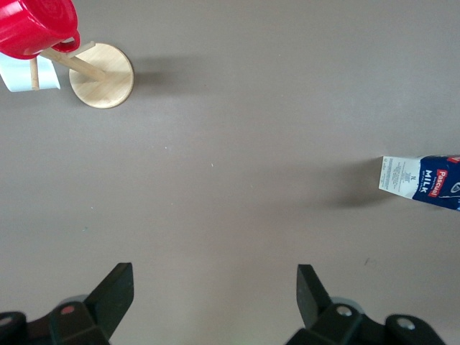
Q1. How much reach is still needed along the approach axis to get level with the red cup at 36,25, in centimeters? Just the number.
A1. 12.3

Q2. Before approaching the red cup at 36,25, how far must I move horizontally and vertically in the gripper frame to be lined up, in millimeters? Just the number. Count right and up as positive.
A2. [-181, 199]

